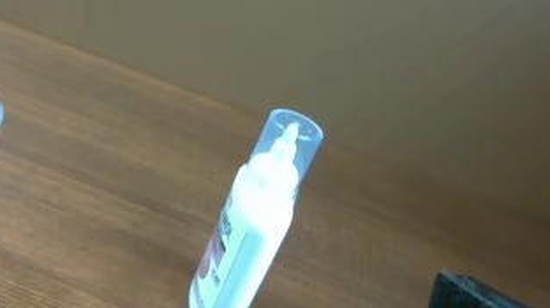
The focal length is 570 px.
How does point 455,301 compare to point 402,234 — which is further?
point 402,234

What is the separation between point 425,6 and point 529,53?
112 mm

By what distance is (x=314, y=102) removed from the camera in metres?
0.633

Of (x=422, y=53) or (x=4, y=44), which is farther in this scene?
(x=422, y=53)

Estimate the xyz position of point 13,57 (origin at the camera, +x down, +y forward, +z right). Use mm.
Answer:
(-95, 531, -260)

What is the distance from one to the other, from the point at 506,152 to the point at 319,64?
219 millimetres

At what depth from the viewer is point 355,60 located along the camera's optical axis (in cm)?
60.6

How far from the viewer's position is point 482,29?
588 mm

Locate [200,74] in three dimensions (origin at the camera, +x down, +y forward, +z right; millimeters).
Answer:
(-87, 618, -82)

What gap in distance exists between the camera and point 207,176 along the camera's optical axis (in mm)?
496

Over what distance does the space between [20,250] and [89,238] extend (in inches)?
1.90

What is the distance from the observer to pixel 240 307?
334mm

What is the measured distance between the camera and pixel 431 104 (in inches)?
24.84

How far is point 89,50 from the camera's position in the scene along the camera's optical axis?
1.982ft

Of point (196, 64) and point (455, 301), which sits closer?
point (455, 301)

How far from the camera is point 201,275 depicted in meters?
0.346

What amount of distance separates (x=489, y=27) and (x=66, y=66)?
42.1cm

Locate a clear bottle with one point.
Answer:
[244, 242]
